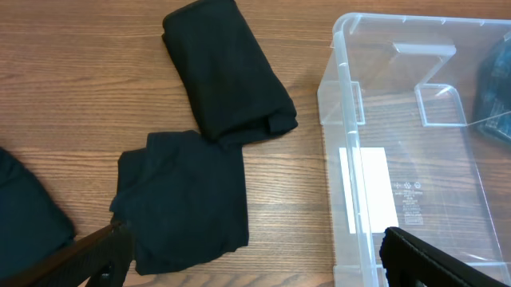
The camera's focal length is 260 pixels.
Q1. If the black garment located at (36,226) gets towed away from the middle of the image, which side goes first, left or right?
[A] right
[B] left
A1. B

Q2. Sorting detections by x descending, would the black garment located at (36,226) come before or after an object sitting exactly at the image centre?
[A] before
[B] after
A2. B

